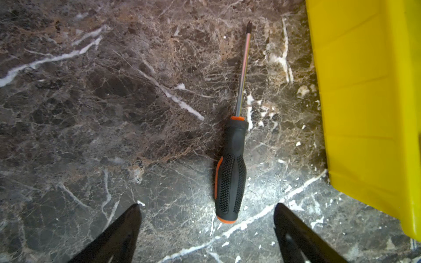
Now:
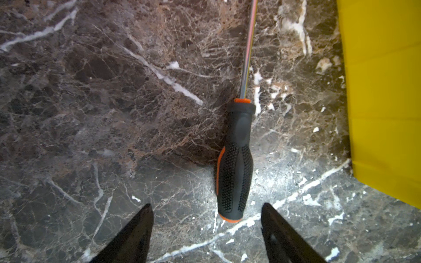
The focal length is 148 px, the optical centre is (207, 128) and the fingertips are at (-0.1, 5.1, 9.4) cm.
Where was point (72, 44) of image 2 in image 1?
[94, 65]
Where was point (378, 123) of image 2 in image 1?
[348, 140]
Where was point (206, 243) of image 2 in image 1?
[203, 246]
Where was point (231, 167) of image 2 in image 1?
[228, 174]
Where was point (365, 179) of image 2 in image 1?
[340, 186]
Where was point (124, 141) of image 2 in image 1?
[134, 150]
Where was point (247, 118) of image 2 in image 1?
[241, 133]
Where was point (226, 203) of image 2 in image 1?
[223, 206]
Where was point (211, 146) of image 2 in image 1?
[210, 156]
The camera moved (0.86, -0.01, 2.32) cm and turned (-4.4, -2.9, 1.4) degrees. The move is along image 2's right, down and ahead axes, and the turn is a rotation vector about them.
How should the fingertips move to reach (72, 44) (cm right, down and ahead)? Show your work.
Match in image 1: (94, 65)
Lens distortion: small
Corrected for the turn = (94, 65) rotated by (4.4, 2.9, -1.4) degrees = (100, 56)
Disparity in x = 100 - 72 = 28 px
Pixels from centre = 100 - 207 = -107 px
Depth = (focal length * move right - pixels from centre * move ahead) / disparity = (148 * 0.86 - (-107) * 2.32) / 28 = (127.28 - (-248.24)) / 28 = 375.52 / 28 = 13.4 cm
Right of the camera ≈ -12.3 cm
Down from the camera ≈ -7.2 cm
From the fingertips = (right, down, depth) - fingertips = (-12.3, -7.2, 13.4) - (-0.1, 5.1, 9.4) = (-12.2, -12.3, 4.0) cm
Between the fingers? no
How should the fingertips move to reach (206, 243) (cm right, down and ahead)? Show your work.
Match in image 1: (203, 246)
Lens distortion: small
Corrected for the turn = (203, 246) rotated by (4.4, 2.9, -1.4) degrees = (213, 228)
Disparity in y = 228 - 243 = -15 px
Pixels from centre = 228 - 128 = 100 px
Depth = (focal length * move down - pixels from centre * move ahead) / disparity = (148 * (-0.01) - 100 * 2.32) / (-15) = (-1.48 - 232) / (-15) = -233.48 / (-15) = 15.6 cm
Right of the camera ≈ -0.2 cm
Down from the camera ≈ 11.4 cm
From the fingertips = (right, down, depth) - fingertips = (-0.2, 11.4, 15.6) - (-0.1, 5.1, 9.4) = (-0.1, 6.3, 6.2) cm
Between the fingers? no
